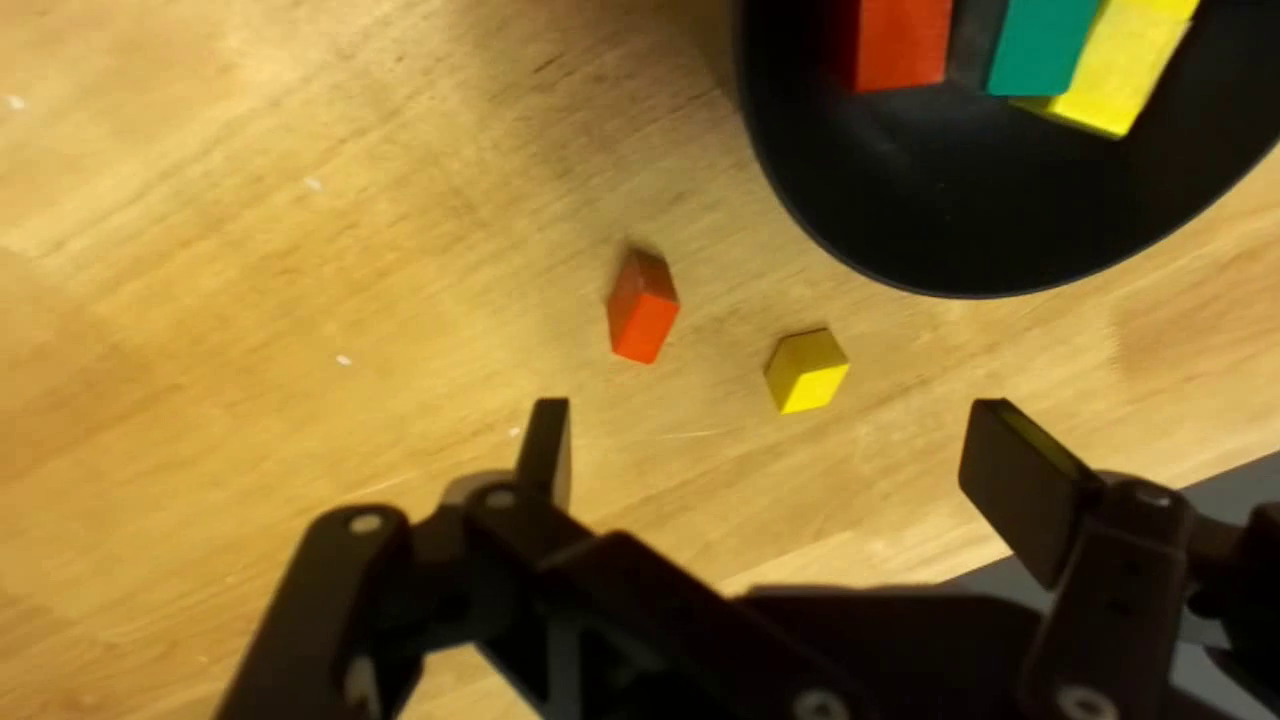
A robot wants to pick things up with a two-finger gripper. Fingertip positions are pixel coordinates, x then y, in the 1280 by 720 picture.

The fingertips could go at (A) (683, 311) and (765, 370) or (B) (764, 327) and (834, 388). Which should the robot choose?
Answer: B

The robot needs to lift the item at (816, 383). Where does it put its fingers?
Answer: [[795, 301], [802, 413]]

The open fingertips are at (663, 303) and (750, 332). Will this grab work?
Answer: No

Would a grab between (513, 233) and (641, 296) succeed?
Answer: No

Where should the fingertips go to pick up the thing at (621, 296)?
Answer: [[592, 279], [684, 310]]

